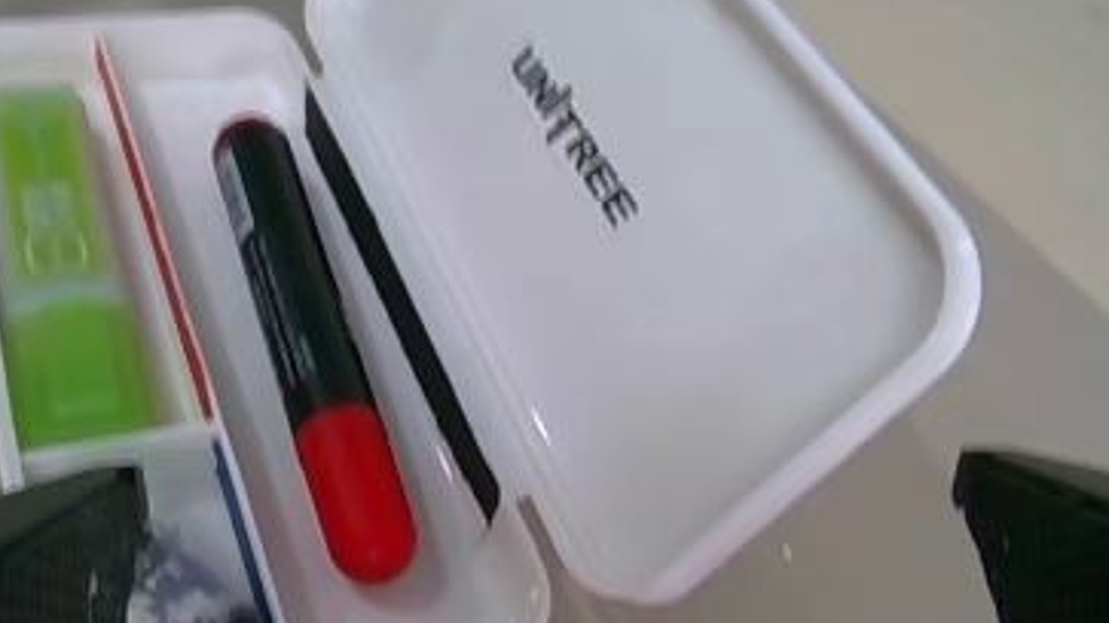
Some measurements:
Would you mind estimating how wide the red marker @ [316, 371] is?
About 1.7 cm across.
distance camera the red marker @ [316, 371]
24.9 cm.
